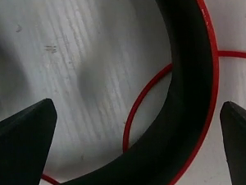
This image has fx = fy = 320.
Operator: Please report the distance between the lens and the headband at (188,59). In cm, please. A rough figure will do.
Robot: 14 centimeters
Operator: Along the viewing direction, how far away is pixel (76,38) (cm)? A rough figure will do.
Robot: 17 centimeters
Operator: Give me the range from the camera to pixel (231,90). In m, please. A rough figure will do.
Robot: 0.17 meters
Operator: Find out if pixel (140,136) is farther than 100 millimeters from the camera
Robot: yes
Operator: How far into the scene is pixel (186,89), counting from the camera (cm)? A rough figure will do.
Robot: 15 centimeters
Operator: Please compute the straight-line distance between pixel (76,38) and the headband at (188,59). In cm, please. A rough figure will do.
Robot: 6 centimeters
